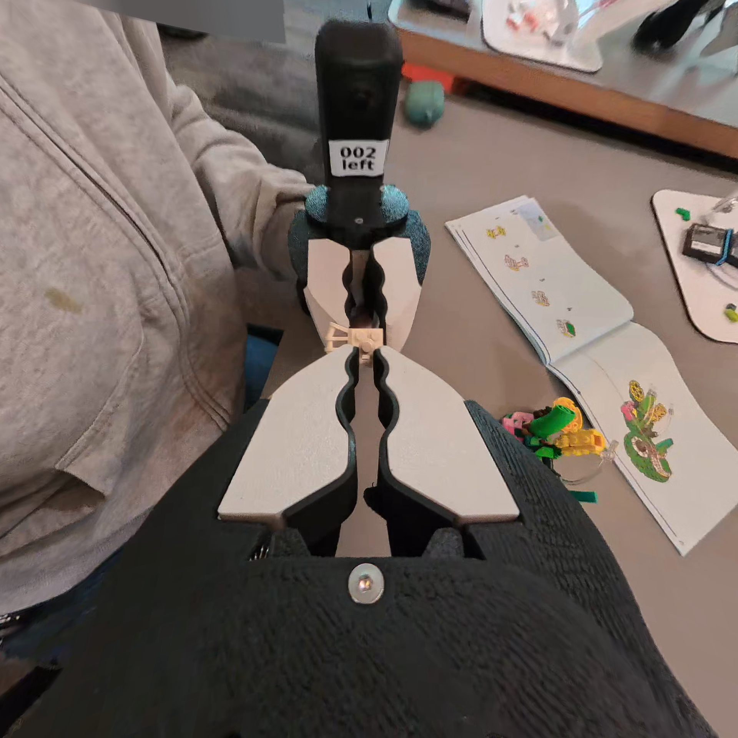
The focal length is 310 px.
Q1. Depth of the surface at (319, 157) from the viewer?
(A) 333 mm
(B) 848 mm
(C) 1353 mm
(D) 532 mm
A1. (C)

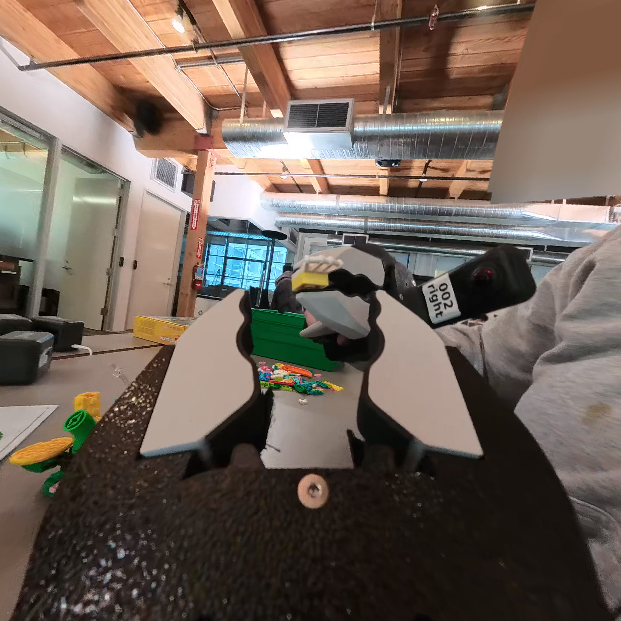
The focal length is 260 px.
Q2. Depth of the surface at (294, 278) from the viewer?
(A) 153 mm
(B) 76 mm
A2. (A)

